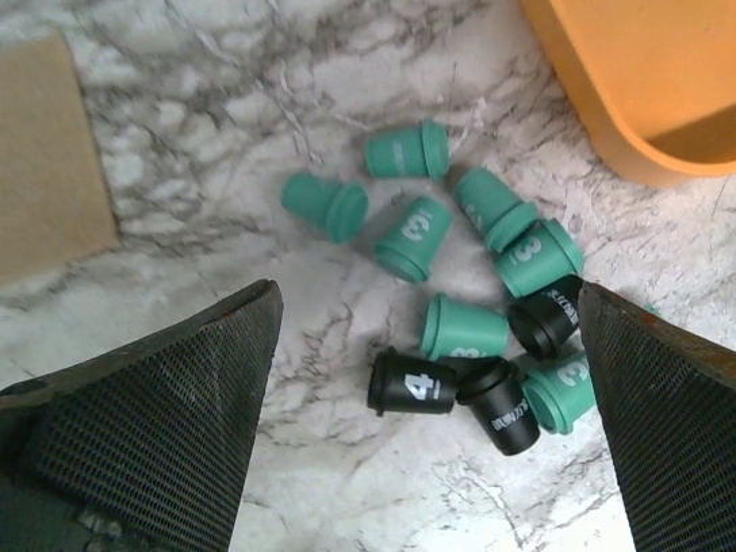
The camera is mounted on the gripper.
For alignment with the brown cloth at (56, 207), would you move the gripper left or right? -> left
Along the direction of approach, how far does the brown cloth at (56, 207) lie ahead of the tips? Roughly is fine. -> around 13 cm
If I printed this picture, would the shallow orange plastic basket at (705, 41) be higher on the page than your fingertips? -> yes
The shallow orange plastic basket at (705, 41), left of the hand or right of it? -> right
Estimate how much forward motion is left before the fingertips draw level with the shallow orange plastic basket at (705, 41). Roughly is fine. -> around 22 cm
